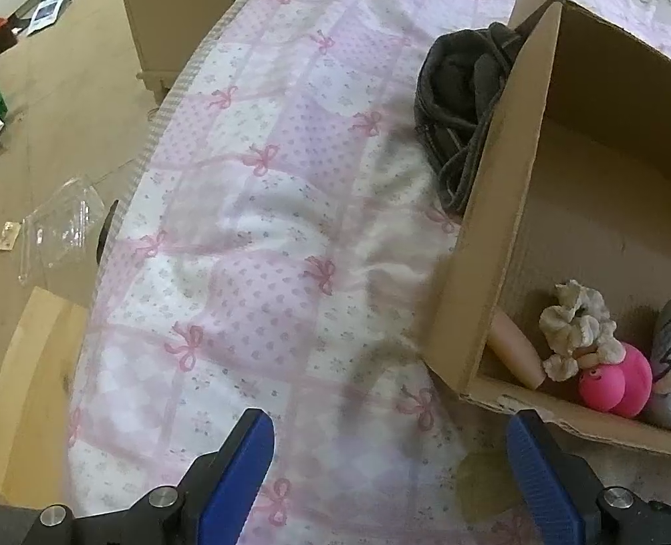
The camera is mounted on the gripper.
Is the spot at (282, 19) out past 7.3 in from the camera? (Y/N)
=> Y
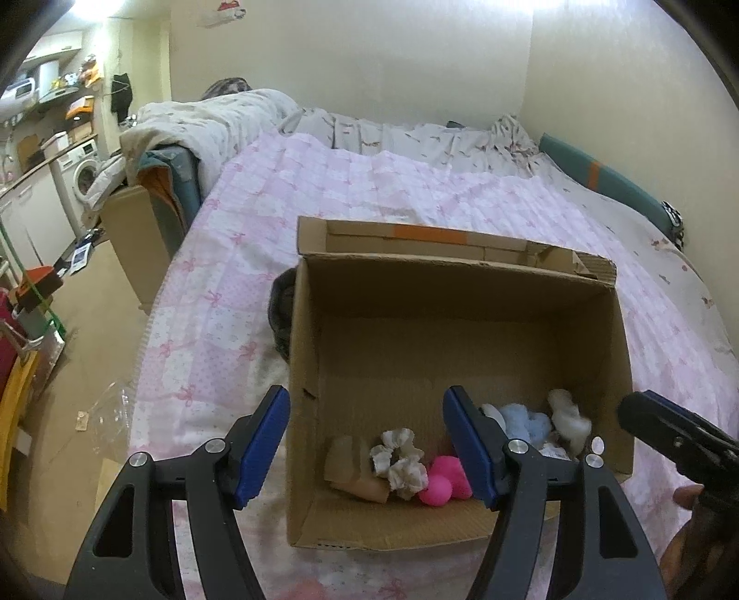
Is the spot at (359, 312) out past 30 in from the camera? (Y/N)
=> N
